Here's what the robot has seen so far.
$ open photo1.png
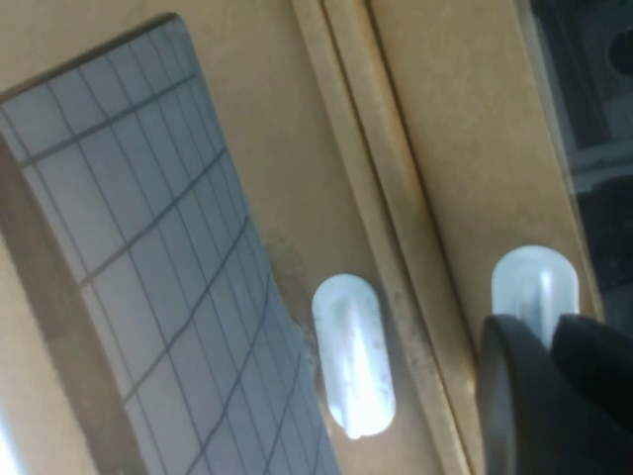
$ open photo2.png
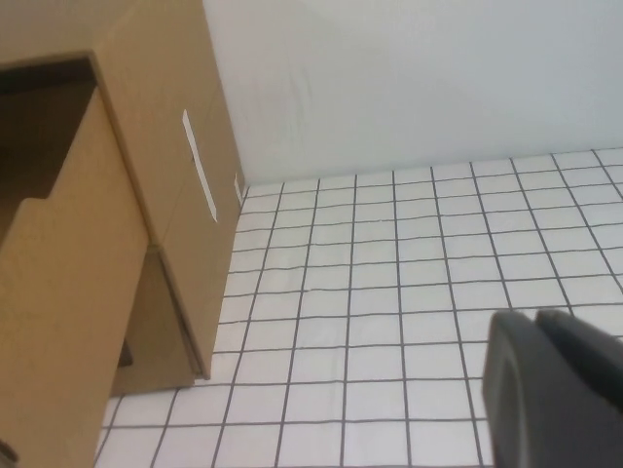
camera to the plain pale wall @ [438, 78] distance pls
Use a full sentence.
Measured from the camera, the plain pale wall @ [438, 78] is 68.0 centimeters away.
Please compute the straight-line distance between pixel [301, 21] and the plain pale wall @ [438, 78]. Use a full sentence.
The actual distance between pixel [301, 21] and the plain pale wall @ [438, 78] is close to 16.9 centimeters.
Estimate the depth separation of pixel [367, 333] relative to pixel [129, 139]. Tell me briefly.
Relative to pixel [129, 139], pixel [367, 333] is further back by 13.2 centimeters.
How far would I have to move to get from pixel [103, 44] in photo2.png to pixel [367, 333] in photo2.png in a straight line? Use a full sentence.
From pixel [103, 44] in photo2.png to pixel [367, 333] in photo2.png it is 31.2 centimeters.
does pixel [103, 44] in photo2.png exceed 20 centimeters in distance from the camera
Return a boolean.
true
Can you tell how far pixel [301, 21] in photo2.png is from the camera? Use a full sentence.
The distance between the camera and pixel [301, 21] in photo2.png comes out to 65.4 centimeters.
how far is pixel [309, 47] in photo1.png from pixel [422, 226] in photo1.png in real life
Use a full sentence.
Going straight from pixel [422, 226] in photo1.png to pixel [309, 47] in photo1.png covers 4.6 centimeters.
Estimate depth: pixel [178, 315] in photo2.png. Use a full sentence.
Measured from the camera, pixel [178, 315] in photo2.png is 46.4 centimeters away.
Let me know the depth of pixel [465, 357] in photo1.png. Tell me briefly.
Pixel [465, 357] in photo1.png is at a depth of 13.6 centimeters.
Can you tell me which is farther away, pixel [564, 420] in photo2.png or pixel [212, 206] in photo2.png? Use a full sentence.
In terms of distance to the camera, between pixel [564, 420] in photo2.png and pixel [212, 206] in photo2.png the larger belongs to pixel [212, 206] in photo2.png.
